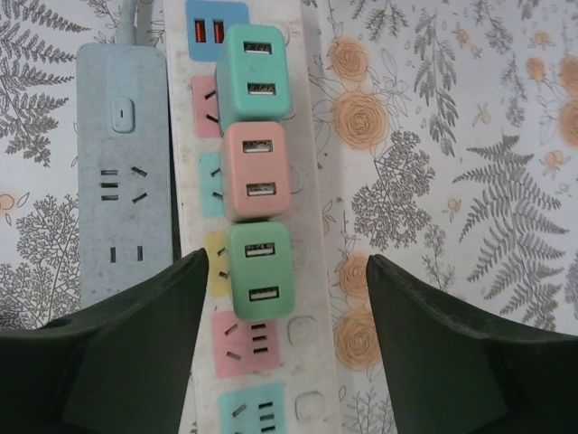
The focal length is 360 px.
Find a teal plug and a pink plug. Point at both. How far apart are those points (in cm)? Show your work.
Teal plug: pixel (251, 74), depth ≈ 14.9 cm
Pink plug: pixel (254, 146), depth ≈ 14.9 cm
Offset in the image plane ≈ 3.0 cm
Depth offset = 14.9 - 14.9 = 0.0 cm
Distance = sqrt(offset in the image plane^2 + depth offset^2) = sqrt(3.0^2 + 0.0^2) = 3.0 cm
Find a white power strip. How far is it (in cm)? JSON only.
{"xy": [305, 372], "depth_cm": 19.4}
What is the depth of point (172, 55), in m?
0.187
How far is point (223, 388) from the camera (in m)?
0.183
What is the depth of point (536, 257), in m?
0.273
